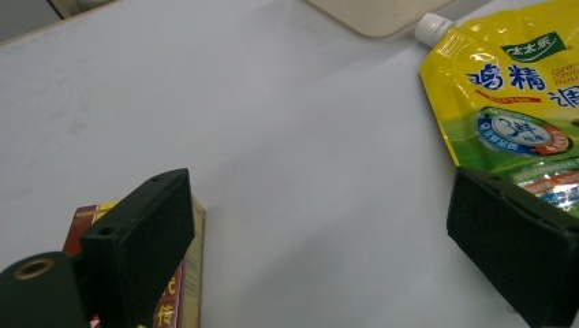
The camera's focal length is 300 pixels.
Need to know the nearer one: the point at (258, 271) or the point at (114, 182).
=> Looks like the point at (258, 271).
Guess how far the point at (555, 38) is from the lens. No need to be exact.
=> Somewhere near 19 centimetres.
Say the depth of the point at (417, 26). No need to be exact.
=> Roughly 22 centimetres from the viewpoint.
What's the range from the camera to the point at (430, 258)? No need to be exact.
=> Approximately 14 centimetres.
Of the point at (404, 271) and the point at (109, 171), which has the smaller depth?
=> The point at (404, 271).
